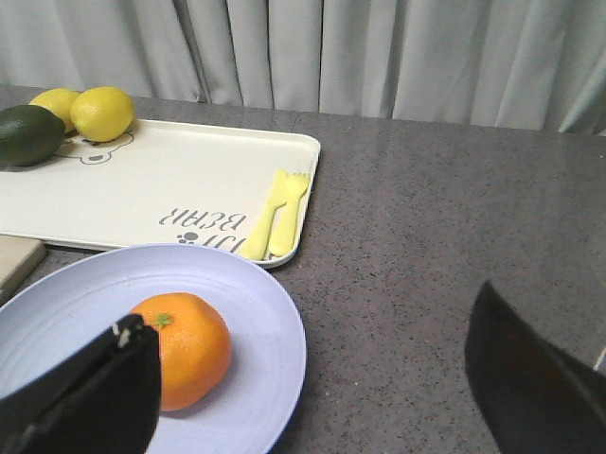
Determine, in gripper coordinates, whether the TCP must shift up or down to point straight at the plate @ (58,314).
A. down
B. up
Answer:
A
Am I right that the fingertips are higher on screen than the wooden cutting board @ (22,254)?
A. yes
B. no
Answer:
B
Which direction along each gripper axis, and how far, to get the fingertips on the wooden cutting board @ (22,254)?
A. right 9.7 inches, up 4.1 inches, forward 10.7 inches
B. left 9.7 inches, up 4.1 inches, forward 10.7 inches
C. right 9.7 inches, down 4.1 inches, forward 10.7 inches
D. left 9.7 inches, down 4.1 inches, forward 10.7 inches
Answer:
D
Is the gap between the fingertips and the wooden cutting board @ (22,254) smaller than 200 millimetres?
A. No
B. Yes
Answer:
A
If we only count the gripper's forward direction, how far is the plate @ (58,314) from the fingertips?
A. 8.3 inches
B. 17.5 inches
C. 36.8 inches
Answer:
A
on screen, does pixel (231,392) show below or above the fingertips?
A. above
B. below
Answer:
B
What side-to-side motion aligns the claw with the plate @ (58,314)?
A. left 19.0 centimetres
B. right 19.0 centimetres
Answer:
A
